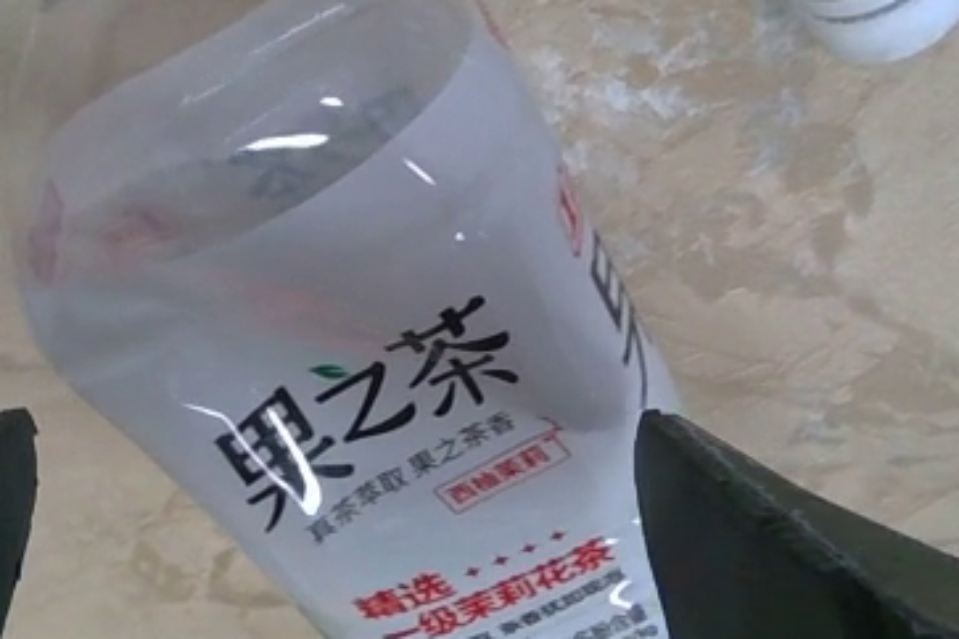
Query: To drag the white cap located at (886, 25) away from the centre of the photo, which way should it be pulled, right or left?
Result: Right
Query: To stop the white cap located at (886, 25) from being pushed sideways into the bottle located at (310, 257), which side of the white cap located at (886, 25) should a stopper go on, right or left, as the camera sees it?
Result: Left
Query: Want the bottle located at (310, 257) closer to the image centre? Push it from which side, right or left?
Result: Left
